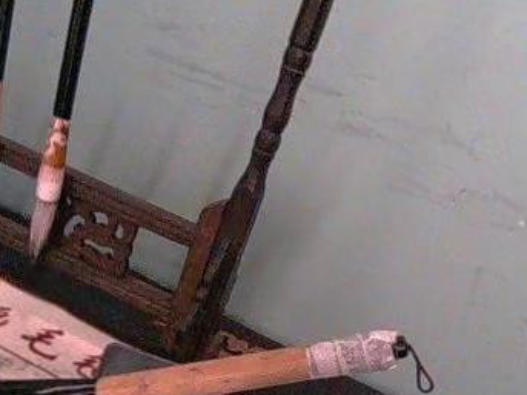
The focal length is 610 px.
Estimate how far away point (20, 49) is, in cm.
43.9
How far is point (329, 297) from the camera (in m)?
0.439
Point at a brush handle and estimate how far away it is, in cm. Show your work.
Pixel: (360, 354)
Edges: (95, 393), (394, 348)
Span in pixels = sqrt((394 - 95)^2 + (393 - 348)^2) = 302 px
Real span ≈ 11.2 cm
Depth = focal length * real span / span in pixels = 610 * 11.2 / 302 = 22.6 cm
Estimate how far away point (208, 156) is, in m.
0.427
